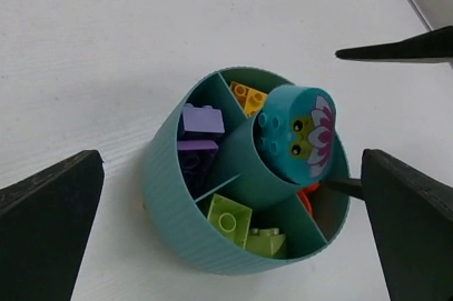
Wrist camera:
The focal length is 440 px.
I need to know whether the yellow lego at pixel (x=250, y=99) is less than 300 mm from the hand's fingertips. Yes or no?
Yes
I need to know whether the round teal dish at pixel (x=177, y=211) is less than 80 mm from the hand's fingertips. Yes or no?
No
